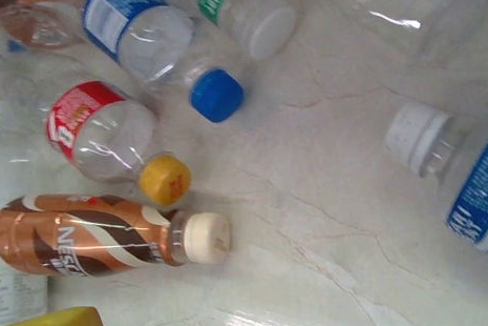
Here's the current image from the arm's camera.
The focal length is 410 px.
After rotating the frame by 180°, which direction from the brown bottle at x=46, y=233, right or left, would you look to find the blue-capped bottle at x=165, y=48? Left.
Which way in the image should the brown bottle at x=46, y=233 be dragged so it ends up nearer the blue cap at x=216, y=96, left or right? Right.
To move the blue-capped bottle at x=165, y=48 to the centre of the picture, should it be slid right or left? Right.
